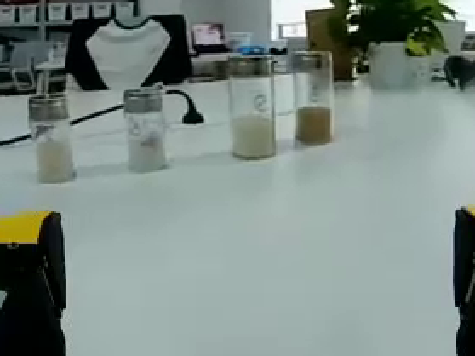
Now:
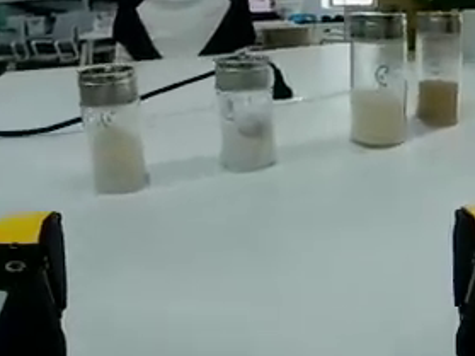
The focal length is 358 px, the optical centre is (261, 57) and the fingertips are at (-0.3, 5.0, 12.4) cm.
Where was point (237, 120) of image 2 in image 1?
[141, 135]
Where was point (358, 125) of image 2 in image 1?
[238, 141]
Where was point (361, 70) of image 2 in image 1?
[240, 100]
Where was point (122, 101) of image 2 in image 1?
[56, 119]
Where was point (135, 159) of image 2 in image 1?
[65, 164]
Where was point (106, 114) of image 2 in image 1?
[48, 131]
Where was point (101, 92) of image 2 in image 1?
[42, 113]
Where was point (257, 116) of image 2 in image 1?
[154, 132]
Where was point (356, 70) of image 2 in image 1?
[235, 100]
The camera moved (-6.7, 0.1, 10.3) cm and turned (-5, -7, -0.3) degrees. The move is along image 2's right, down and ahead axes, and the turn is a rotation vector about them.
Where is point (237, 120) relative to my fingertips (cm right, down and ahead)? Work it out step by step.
Same point in image 1: (141, 135)
Lens distortion: too large to triangulate
Estimated depth ~ 27.2 cm
Right of the camera = (x - centre x) * depth / focal length = (237 - 261) * 27.2 / 358 = -1.8 cm
Down from the camera = (y - centre y) * depth / focal length = (120 - 57) * 27.2 / 358 = 4.8 cm
Offset = (right, down, depth) - fingertips = (-1.8, 4.8, 27.2) - (-0.3, 5.0, 12.4) = (-1.5, -0.2, 14.8) cm
Between the fingers? no
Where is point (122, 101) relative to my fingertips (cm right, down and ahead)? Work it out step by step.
Same point in image 1: (56, 119)
Lens distortion: too large to triangulate
Estimated depth ~ 23.2 cm
Right of the camera ~ -9.6 cm
Down from the camera ~ 3.0 cm
Offset = (right, down, depth) - fingertips = (-9.6, 3.0, 23.2) - (-0.3, 5.0, 12.4) = (-9.3, -2.0, 10.8) cm
Between the fingers? no
